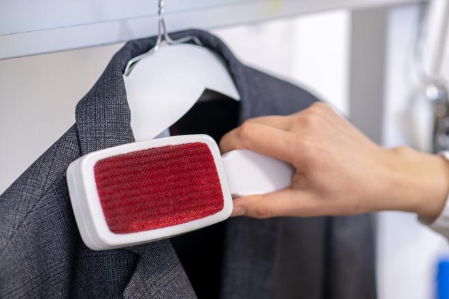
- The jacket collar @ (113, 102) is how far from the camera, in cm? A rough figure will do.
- 60 cm or so.
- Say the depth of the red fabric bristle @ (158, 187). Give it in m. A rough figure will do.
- The red fabric bristle @ (158, 187) sits about 0.57 m away.
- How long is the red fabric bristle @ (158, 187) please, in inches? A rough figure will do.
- Best guess, 3 in.
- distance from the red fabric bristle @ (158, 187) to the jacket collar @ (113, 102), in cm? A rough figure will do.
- roughly 8 cm
